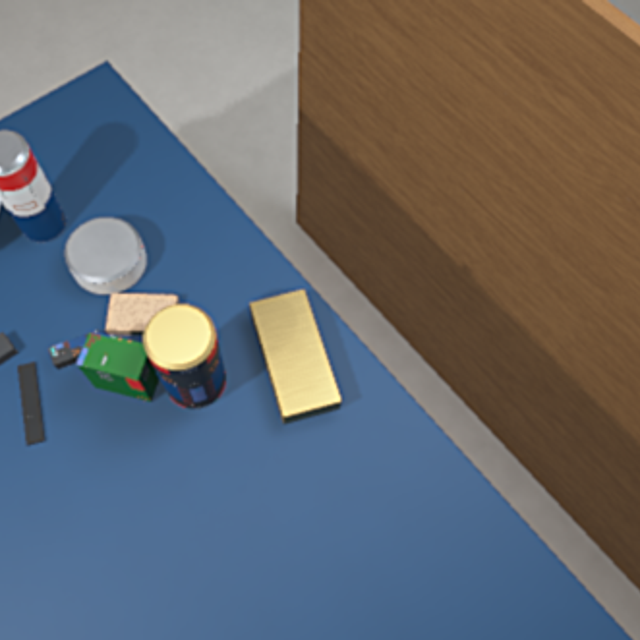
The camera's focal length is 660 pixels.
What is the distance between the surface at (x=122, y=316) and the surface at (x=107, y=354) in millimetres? Roughly 88 mm.
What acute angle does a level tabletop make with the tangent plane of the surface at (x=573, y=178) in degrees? Roughly 90°.
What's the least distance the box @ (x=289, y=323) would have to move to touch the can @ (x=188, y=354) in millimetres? Roughly 44 mm.
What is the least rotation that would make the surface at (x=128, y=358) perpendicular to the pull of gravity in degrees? Roughly 0°.
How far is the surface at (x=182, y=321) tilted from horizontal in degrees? Roughly 0°.
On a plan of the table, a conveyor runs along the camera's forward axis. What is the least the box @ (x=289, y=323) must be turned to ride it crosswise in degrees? Roughly 73°.
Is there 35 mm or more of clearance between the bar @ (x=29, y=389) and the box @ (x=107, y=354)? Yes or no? Yes.
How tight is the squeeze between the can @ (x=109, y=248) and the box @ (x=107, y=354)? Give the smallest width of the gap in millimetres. Roughly 74 mm.
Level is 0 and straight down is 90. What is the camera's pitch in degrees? Roughly 64°.
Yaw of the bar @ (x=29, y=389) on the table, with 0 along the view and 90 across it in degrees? Roughly 20°.
